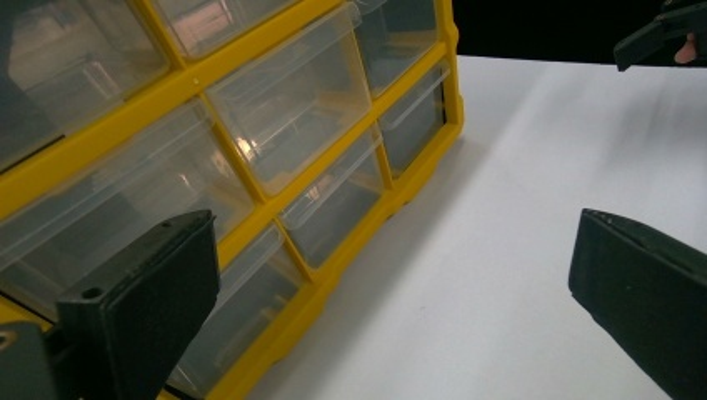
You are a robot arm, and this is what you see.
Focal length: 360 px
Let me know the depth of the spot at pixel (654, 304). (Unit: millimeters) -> 69 mm
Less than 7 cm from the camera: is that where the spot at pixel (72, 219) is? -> no
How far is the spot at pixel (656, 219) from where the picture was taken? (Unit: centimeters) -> 29.4 cm
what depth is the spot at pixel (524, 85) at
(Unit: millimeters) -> 471 mm
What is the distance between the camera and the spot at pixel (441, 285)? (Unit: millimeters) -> 300 mm
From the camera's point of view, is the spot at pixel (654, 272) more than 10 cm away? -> no
